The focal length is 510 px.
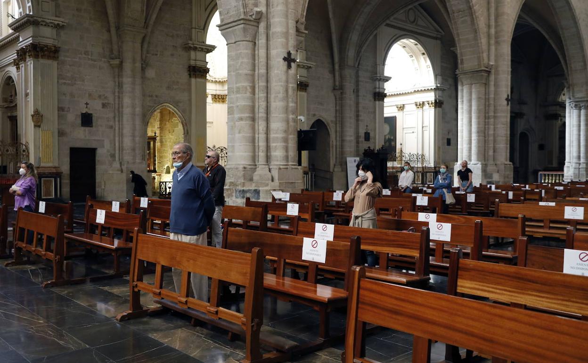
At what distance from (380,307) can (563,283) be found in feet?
3.73

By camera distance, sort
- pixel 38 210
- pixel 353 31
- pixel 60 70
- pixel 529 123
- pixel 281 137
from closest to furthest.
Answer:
pixel 38 210
pixel 281 137
pixel 60 70
pixel 353 31
pixel 529 123

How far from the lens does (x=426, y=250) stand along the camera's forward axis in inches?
198

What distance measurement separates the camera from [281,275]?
16.9ft

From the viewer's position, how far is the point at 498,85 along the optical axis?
844 inches

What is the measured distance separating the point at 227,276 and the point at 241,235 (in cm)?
143

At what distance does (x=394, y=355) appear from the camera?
4301mm

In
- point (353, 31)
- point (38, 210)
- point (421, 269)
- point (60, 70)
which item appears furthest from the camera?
point (353, 31)

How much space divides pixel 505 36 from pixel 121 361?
70.4ft

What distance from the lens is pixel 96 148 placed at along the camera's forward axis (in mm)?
20812

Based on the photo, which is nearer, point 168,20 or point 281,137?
point 281,137

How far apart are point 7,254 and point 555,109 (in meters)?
41.0

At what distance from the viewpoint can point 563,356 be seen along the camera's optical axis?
2270 mm

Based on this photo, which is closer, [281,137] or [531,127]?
[281,137]

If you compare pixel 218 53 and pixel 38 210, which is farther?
pixel 218 53

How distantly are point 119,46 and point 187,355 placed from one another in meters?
19.2

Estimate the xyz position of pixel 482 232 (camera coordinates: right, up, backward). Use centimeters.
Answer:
(204, -55, -554)

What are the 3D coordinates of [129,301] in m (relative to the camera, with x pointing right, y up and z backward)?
(-1.91, -1.40, -5.94)

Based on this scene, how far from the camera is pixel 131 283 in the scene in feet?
17.4

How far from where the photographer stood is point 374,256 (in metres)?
7.20

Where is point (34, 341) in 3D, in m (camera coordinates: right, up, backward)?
(-2.33, -1.44, -4.61)

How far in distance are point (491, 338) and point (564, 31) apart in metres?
30.2

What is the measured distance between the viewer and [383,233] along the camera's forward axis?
5.52 meters
